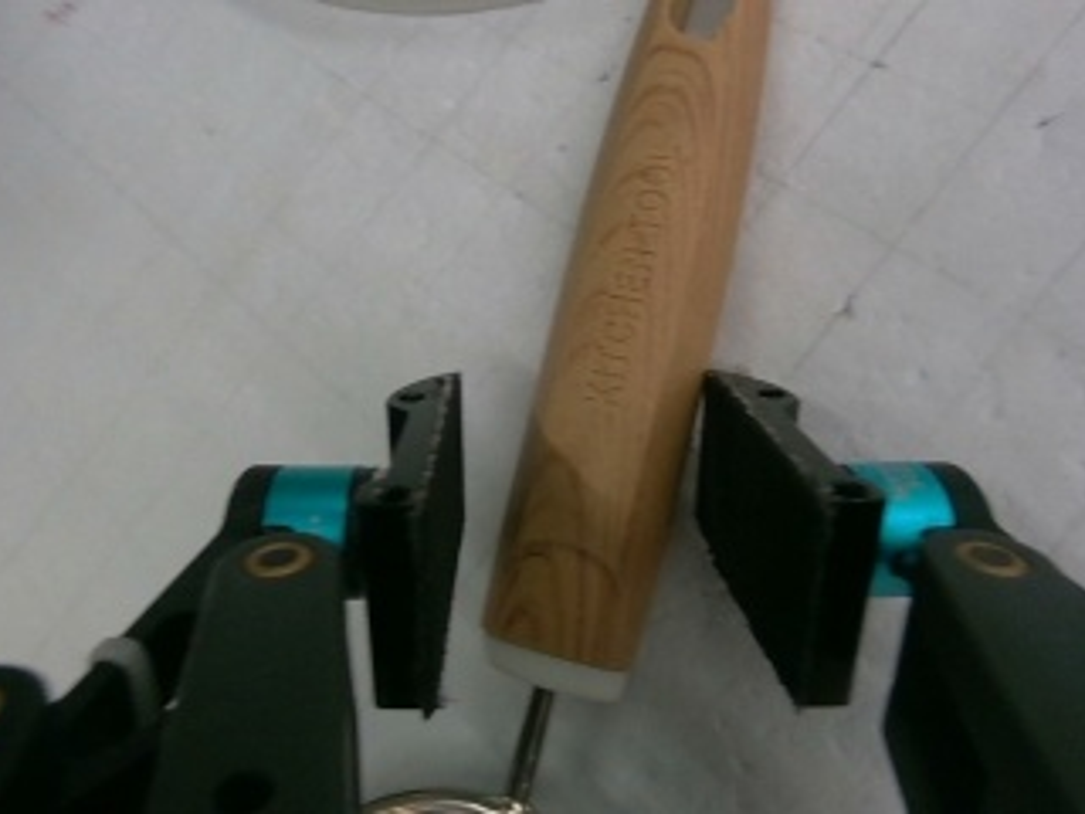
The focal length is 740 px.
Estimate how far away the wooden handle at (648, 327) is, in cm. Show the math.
Real span ≈ 2.3 cm
Edges: (562, 307), (711, 342)
Span in pixels = √((711 - 562)² + (342 - 307)²) = 153 px
Distance from the camera = focal length · real span / span in pixels = 740 · 2.3 / 153 = 11.1 cm
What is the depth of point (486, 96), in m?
0.136
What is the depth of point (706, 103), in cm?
11.1
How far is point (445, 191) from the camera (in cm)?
13.5
